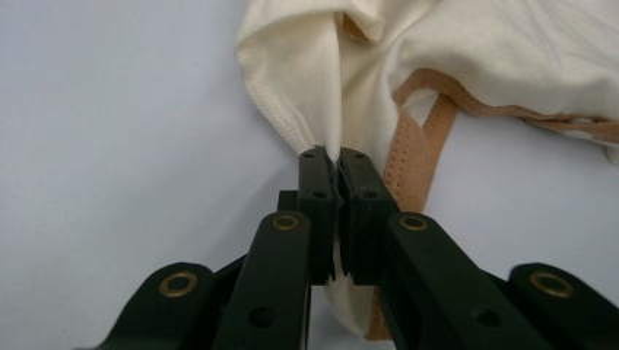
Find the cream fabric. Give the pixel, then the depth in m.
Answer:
[321, 88], 0.110 m

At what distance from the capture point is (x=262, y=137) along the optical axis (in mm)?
117

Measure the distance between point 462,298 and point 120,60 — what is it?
146mm

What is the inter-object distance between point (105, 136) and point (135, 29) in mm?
51

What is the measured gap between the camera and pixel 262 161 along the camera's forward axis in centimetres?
11.7

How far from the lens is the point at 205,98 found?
124mm

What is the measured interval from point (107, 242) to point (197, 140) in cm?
4.6

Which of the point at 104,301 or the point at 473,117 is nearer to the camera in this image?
the point at 104,301

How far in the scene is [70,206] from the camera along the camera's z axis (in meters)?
0.109

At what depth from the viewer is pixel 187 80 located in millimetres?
127

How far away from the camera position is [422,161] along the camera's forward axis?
0.349ft

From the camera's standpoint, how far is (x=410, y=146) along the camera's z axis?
0.106m

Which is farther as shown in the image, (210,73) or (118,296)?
(210,73)

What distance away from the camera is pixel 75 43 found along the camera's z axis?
134 mm

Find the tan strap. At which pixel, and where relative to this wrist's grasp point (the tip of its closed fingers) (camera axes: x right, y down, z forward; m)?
(412, 156), offset (0.024, -0.013, -0.007)

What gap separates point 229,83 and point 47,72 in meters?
0.077

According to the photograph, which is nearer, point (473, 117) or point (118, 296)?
point (118, 296)

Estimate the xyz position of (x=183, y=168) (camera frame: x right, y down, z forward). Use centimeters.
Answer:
(-4.5, -0.2, 11.5)

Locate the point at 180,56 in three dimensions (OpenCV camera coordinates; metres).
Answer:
(-0.053, -0.049, 0.130)
